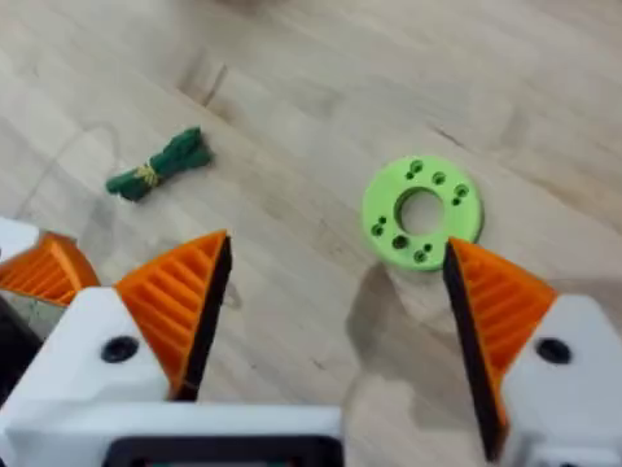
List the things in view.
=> A lime-green ring with small holes, a dark green bundle with a yellow tie, and orange, white and black gripper parts are in view over a wooden surface.
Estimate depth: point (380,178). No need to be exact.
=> 37 cm
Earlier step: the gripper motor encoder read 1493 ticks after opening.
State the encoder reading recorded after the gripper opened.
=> 1493 ticks
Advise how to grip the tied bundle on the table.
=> Gently, across its tied middle.
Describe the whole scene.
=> A gripper with ribbed orange fingers is held open above a pale wooden surface. A lime-green disc with a central hole lies to the right, and a dark green bundle tied with yellow lies to the left. Most of the surface around them is bare.
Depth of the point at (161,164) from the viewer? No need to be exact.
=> 44 cm
